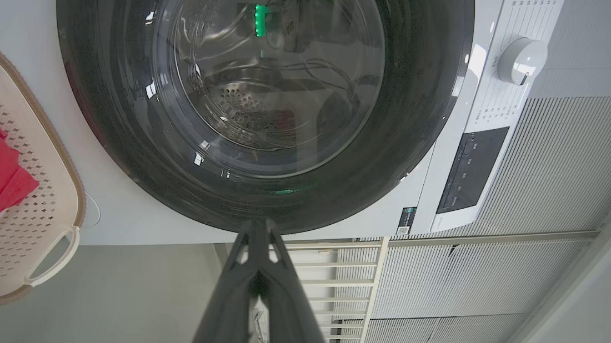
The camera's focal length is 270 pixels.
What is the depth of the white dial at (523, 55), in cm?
30.9
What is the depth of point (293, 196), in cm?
42.5
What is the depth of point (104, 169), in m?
0.431
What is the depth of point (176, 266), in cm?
113.3
